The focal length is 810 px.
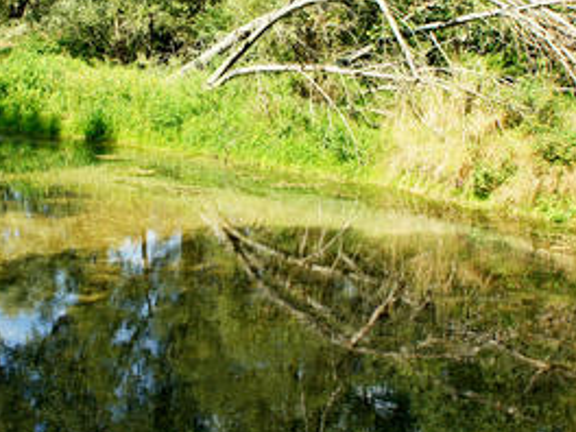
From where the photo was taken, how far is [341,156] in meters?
16.2

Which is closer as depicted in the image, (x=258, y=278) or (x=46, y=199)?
(x=258, y=278)

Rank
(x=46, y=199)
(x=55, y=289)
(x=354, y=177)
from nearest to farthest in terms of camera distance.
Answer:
(x=55, y=289) → (x=46, y=199) → (x=354, y=177)

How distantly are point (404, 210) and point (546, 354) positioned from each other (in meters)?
6.03

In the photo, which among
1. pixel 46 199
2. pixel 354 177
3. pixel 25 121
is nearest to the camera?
pixel 46 199

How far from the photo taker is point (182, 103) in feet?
60.9

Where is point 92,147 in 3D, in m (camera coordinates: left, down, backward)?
(4.72, -1.66, -19.18)

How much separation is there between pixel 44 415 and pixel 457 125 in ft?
33.1

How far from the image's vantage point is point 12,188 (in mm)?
13520

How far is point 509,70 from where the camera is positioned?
50.8 ft

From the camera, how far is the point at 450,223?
12431mm

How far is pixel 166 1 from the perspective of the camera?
2810cm

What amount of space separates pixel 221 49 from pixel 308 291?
1031 cm

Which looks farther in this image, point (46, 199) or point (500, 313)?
point (46, 199)

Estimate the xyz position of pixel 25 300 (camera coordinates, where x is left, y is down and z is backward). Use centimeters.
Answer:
(259, 82, -784)

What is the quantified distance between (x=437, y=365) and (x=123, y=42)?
23250mm

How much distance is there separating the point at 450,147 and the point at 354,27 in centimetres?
328

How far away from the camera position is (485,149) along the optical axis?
13.9 metres

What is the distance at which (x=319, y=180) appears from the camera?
15765mm

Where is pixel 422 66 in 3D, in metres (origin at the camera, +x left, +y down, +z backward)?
(-2.19, -2.47, -13.40)

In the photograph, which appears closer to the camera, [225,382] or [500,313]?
[225,382]

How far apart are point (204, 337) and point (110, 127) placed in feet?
45.7

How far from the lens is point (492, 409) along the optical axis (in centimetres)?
617
